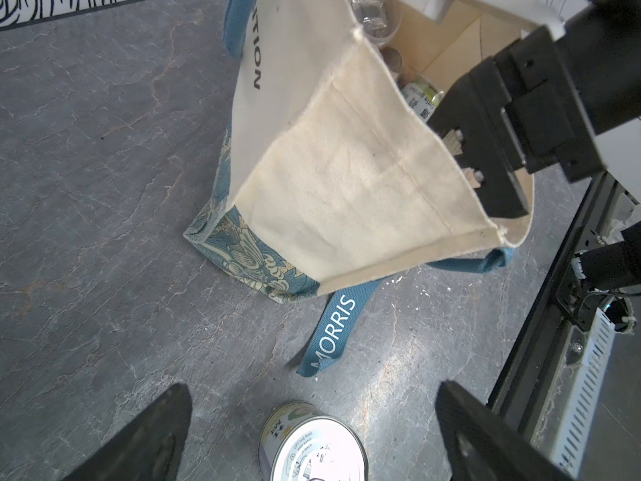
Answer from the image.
Prompt: In this image, which is closer: pixel <608, 127> or pixel <296, 49>?
Response: pixel <296, 49>

Prompt: Am I right that pixel <597, 376> is closer to the camera than pixel <151, 257>, or not?
Response: No

Prompt: How far does pixel <564, 396> lie from the point of view of this shot? I need it in cm. Number only.
Response: 37.2

Prompt: depth from camera for pixel <151, 432>
I need it in cm. Number only.
Response: 7.1

Prompt: Now find how far pixel <597, 376> is from pixel <151, 432>. I need it in cm. Number only.
Response: 57.5

Prompt: Estimate the distance from the camera to pixel <0, 44>. I need it in cm. Number only.
Response: 30.5

